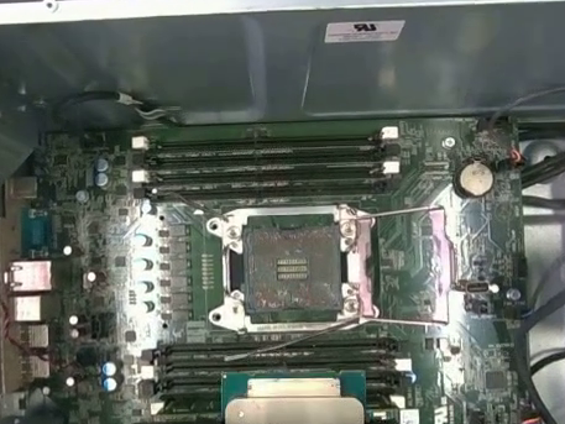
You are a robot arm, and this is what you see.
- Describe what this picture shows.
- A green computer motherboard sits in a metal case, with an open processor socket in the middle, memory slots above and below it, and a chip with a metal lid at the bottom edge.
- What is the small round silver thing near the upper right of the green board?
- It is a coin cell battery.
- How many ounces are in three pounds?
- There are 48 ounces in three pounds.
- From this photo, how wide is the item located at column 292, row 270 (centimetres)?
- around 9.0cm
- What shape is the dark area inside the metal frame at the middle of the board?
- It is roughly square.
